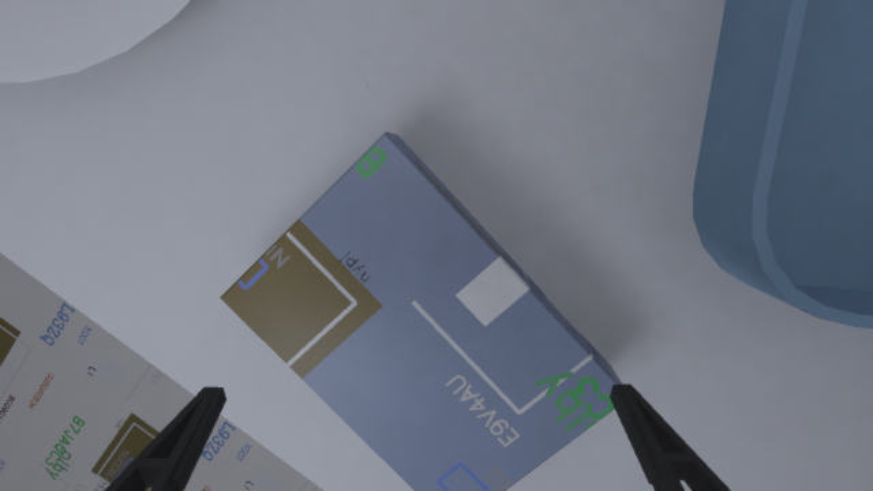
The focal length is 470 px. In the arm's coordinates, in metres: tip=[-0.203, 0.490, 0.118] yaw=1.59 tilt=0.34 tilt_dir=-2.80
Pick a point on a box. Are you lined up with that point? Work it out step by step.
Box: at (423, 330)
Spot straight below the gripper: (430, 347)
Gap right in the picture ≈ -0.002 m
Gap up in the picture ≈ 0.006 m
Picture right, in the arm's axes = (cos(yaw), sin(yaw)) = (cos(1.59), sin(1.59)) = (-0.019, 1.000)
Picture up, in the arm's axes = (-sin(yaw), cos(yaw)) = (-1.000, -0.019)
Move = gap right * picture right + gap up * picture up = -0.002 * (-0.019, 1.000) + 0.006 * (-1.000, -0.019) = (-0.006, -0.002) m
Goal = tip + move = (-0.203, 0.490) + (-0.006, -0.002) = (-0.209, 0.488) m
Length of the move = sqrt((-0.006)^2 + (-0.002)^2) = 0.006 m
Lined up (within 0.02 m)? 0.006 < 0.02, so yes
